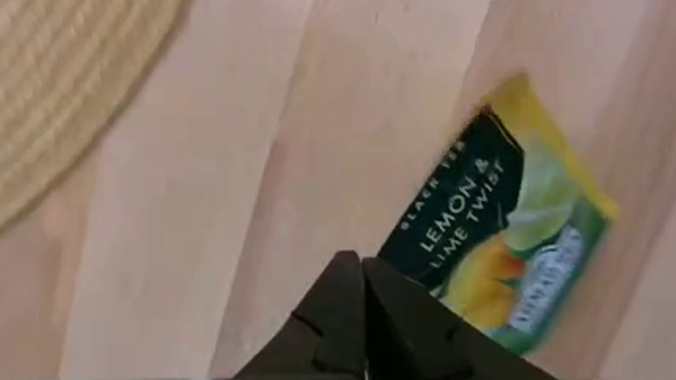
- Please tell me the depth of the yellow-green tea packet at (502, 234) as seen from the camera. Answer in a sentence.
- Its depth is about 0.151 meters.
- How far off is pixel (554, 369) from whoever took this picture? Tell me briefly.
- Somewhere near 0.169 meters.
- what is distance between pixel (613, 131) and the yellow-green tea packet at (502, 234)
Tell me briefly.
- Roughly 0.045 meters.
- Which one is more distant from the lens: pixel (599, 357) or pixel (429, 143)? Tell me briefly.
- Pixel (599, 357).
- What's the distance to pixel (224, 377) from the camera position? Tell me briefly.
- Looks like 0.155 meters.
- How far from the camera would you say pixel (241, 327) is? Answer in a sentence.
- It's roughly 0.152 meters from the lens.
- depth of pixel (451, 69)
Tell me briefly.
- Looks like 0.141 meters.
